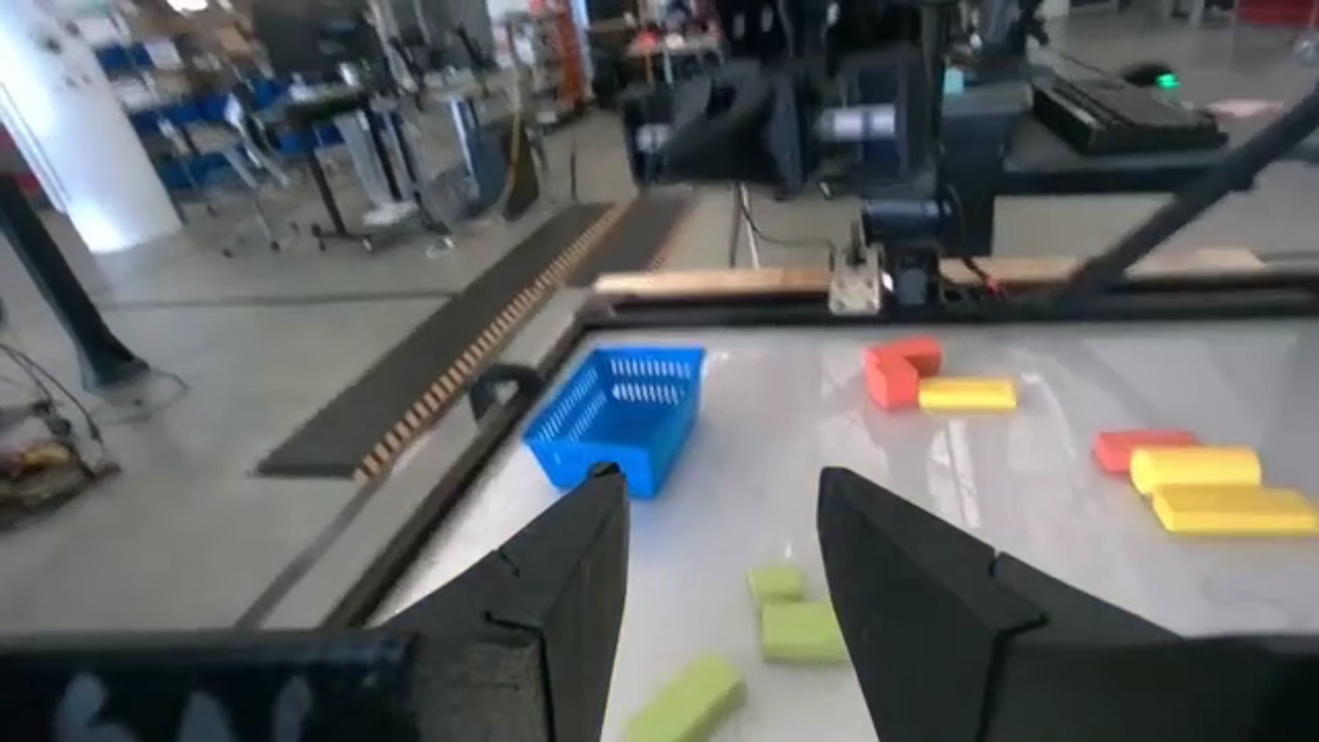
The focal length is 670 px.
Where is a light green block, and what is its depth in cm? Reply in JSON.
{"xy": [775, 580], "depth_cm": 40.9}
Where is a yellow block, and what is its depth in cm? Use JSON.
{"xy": [1184, 464], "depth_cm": 42.5}
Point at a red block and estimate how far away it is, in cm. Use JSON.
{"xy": [1120, 442], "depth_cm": 46.4}
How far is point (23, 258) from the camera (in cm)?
266.4
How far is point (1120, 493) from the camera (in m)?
0.444
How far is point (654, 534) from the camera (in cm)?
48.0
